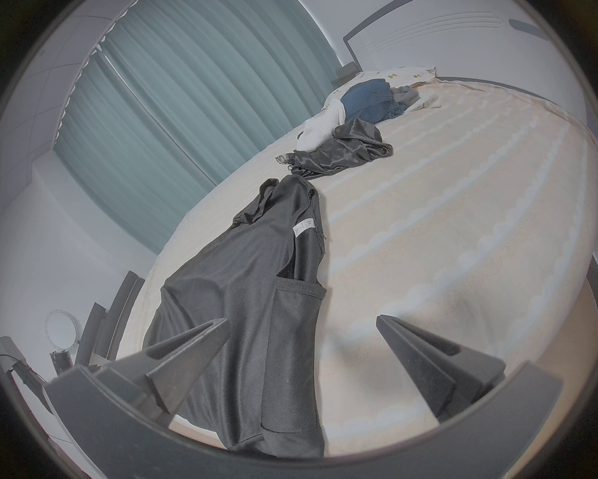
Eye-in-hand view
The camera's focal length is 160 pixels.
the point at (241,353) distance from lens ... 166 millimeters
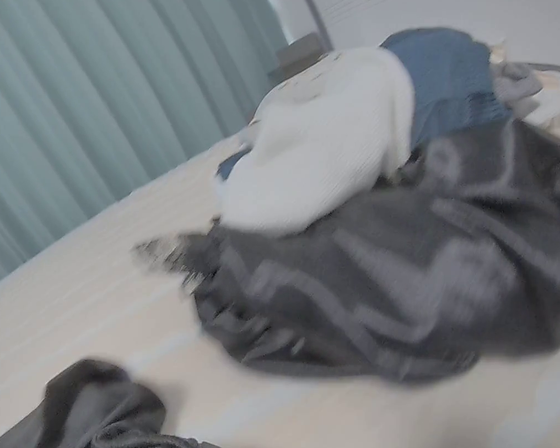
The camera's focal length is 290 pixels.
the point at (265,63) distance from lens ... 1419 millimeters
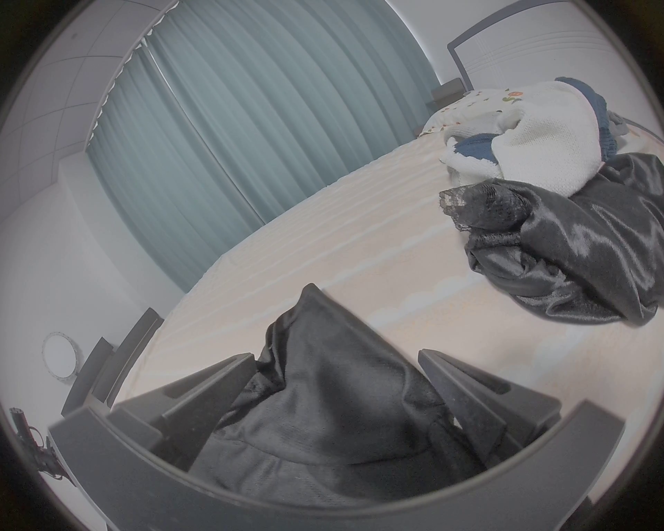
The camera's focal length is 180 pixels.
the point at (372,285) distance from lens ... 166 millimeters
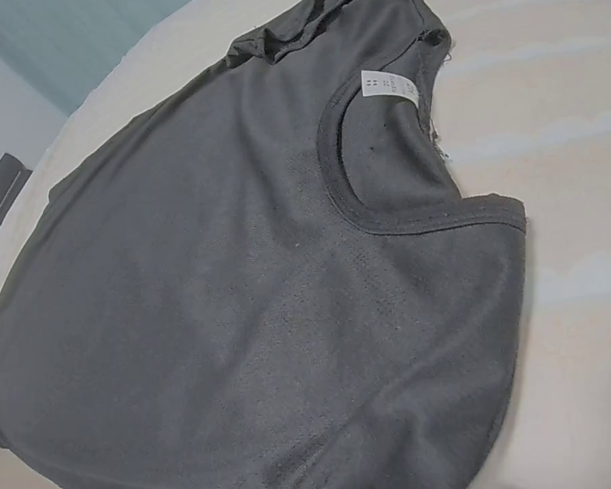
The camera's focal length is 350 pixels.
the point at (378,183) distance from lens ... 162 millimeters
